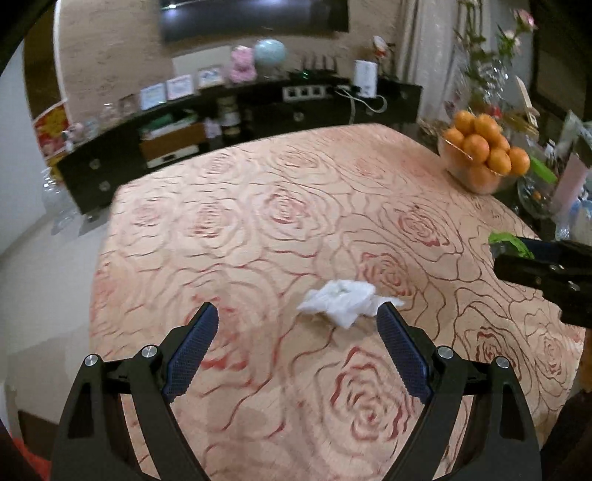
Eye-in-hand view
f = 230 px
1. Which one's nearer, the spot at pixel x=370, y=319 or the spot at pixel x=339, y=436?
The spot at pixel x=339, y=436
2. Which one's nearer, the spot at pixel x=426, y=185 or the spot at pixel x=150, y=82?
The spot at pixel x=426, y=185
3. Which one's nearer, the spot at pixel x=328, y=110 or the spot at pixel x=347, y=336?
The spot at pixel x=347, y=336
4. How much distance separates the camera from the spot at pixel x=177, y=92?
82 centimetres
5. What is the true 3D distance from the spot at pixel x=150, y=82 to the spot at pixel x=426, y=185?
157 centimetres
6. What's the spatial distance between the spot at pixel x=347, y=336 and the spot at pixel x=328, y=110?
126 centimetres
